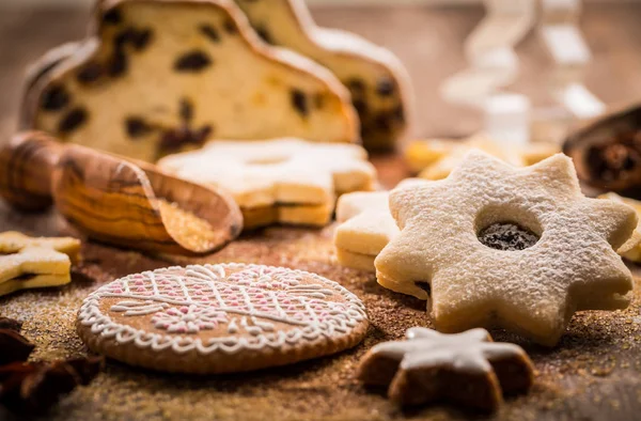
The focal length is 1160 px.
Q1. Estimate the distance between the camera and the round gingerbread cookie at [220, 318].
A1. 10.9 in

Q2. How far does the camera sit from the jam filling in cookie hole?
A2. 11.7 in

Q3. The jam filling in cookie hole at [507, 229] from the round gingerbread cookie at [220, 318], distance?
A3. 3.1 in

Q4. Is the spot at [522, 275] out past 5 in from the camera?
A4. yes

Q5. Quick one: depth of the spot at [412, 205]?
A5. 11.8 in

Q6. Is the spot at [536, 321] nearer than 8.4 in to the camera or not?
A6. no

